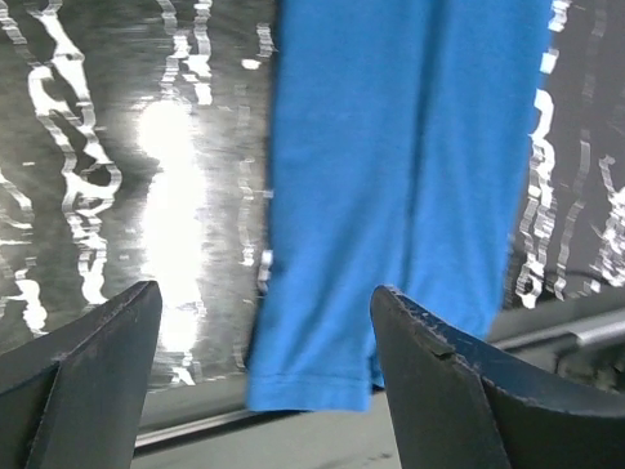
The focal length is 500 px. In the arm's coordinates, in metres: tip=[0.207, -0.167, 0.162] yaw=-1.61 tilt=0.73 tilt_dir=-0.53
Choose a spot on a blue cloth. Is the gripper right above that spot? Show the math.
Blue cloth: pixel (415, 23)
Where the gripper would land: (162, 207)
Gap right in the picture ≈ 0.160 m
Gap up in the picture ≈ 0.110 m
Picture right, in the arm's axes = (cos(yaw), sin(yaw)) = (cos(-1.61), sin(-1.61)) = (-0.039, -0.999)
Picture up, in the arm's axes = (-sin(yaw), cos(yaw)) = (0.999, -0.039)
Move = gap right × picture right + gap up × picture up = 0.160 × (-0.039, -0.999) + 0.110 × (0.999, -0.039) = (0.104, -0.164) m
Goal = tip + move = (0.207, -0.167) + (0.104, -0.164) = (0.311, -0.331) m
Length of the move = √(0.104² + (-0.164)²) = 0.194 m
Lined up (within 0.02 m)? 0.194 ≥ 0.02, so no
